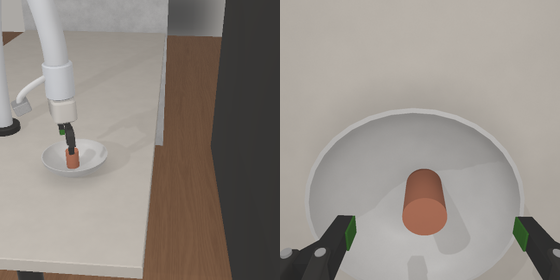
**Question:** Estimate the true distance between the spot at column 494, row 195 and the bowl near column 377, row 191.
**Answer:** 0.101 m

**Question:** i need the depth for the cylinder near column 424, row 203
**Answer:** 0.141 m

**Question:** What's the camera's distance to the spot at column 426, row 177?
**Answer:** 0.166 m

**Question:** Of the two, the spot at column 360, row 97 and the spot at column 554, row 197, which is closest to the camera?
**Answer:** The spot at column 360, row 97

